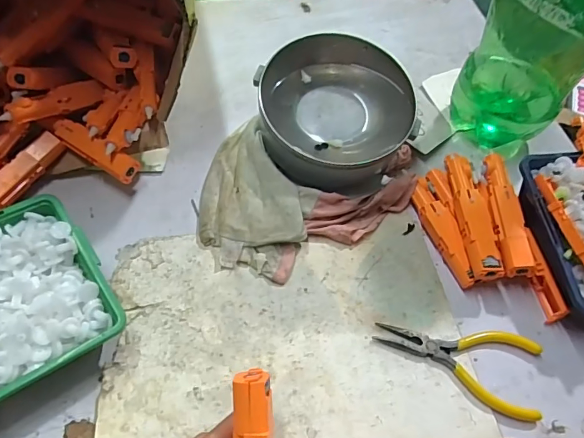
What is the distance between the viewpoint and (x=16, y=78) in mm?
370

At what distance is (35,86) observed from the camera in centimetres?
37.9

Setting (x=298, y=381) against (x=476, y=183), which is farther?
(x=476, y=183)

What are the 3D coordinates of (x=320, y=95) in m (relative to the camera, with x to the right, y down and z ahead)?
(0.029, -0.123, 0.444)

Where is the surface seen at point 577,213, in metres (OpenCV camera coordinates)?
(0.222, -0.005, 0.345)

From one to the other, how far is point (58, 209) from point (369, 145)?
0.268 metres

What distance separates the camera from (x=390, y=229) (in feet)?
1.355

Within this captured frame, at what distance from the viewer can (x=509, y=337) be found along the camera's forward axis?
0.355 metres

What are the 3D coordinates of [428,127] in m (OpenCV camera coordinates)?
(0.145, -0.098, 0.472)

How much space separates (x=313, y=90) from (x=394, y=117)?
86 mm

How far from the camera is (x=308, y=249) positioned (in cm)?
39.5

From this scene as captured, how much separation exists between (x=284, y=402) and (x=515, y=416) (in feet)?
0.549

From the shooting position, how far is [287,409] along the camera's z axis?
1.042 feet

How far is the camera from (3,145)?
0.399m

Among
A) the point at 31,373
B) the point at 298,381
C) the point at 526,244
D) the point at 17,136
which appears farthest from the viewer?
the point at 17,136

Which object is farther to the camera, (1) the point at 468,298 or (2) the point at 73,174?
(2) the point at 73,174

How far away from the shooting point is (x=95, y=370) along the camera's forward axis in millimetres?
324

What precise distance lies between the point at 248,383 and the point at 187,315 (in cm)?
12.8

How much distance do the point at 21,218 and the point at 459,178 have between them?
14.31 inches

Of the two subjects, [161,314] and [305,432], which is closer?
[305,432]

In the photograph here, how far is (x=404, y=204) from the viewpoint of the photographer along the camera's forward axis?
421 millimetres

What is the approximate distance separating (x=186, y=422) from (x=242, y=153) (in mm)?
236

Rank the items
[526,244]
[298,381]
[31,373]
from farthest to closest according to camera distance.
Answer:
[526,244], [298,381], [31,373]
